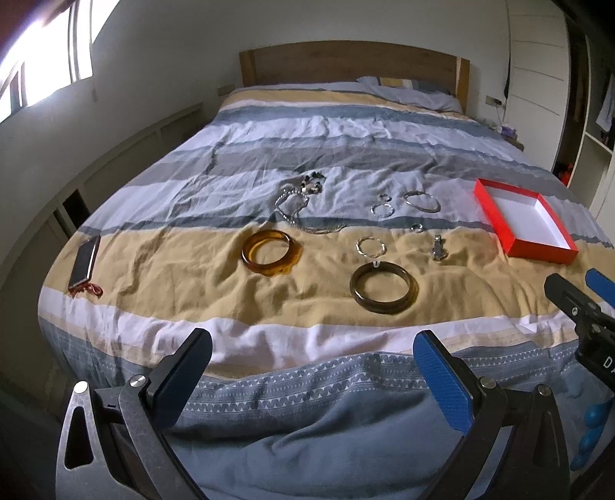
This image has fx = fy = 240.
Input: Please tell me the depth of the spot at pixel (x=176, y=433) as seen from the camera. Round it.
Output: ~16 cm
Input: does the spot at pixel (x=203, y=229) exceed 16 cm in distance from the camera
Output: yes
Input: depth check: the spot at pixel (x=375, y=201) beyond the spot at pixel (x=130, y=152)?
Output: no
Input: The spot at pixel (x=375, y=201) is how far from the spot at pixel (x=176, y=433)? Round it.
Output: ~44 cm
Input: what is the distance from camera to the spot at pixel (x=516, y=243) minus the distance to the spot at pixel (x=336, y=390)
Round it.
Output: ~10 cm
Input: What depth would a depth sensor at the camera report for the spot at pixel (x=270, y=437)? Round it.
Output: ~16 cm
